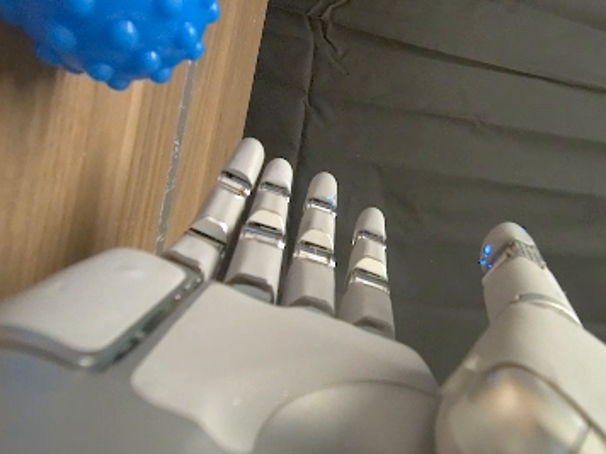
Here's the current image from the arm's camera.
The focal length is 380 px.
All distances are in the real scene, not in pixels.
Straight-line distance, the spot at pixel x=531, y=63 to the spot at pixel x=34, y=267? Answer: 68.8 cm
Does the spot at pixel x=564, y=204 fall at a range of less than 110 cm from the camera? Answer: Yes
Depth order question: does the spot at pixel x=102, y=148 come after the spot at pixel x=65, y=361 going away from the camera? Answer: Yes
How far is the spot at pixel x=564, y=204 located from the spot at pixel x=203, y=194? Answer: 57.6 cm
